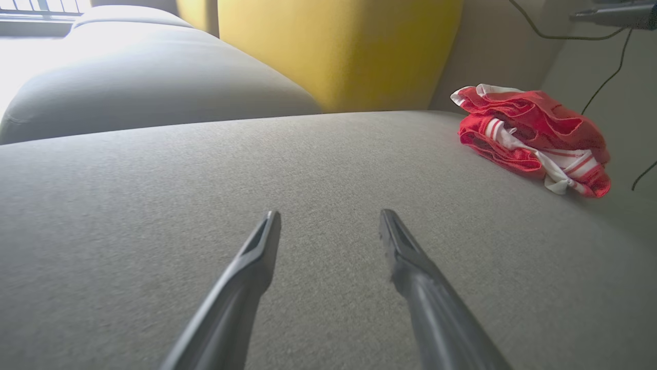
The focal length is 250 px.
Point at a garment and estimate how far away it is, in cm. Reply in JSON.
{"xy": [523, 131], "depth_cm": 31.1}
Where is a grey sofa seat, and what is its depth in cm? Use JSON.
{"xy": [135, 204], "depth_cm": 16.4}
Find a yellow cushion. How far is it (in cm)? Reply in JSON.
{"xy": [361, 49], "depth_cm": 52.9}
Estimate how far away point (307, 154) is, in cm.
25.5
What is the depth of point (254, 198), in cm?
18.5
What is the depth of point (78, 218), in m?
0.148
